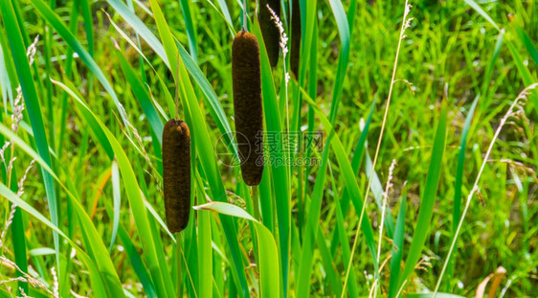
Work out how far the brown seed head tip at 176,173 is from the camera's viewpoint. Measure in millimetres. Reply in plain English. I'd estimate 1074 millimeters.
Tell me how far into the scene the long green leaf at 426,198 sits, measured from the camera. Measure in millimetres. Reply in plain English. Close to 1271 millimeters.
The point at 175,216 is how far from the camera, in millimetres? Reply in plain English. 1098 millimeters or so.
